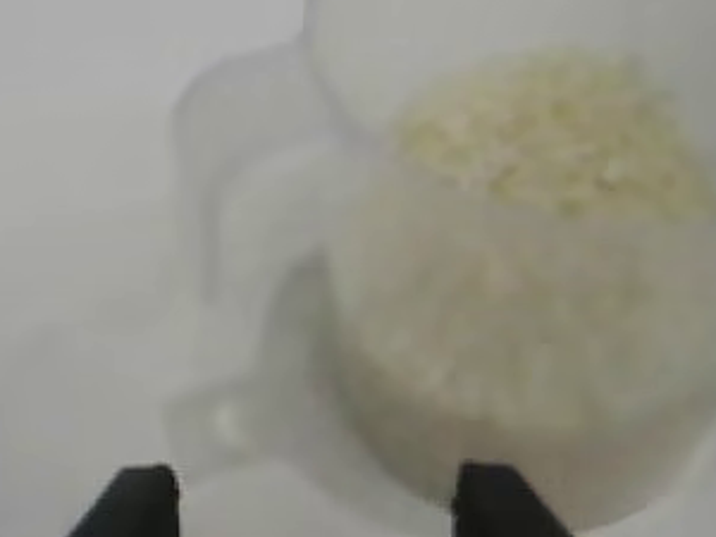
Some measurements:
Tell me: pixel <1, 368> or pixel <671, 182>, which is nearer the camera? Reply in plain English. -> Between pixel <1, 368> and pixel <671, 182>, the one more in the foreground is pixel <671, 182>.
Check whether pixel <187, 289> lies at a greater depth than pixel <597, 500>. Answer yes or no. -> yes
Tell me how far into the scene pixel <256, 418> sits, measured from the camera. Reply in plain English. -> Relative to the camera, pixel <256, 418> sits at a depth of 19.8 centimeters.
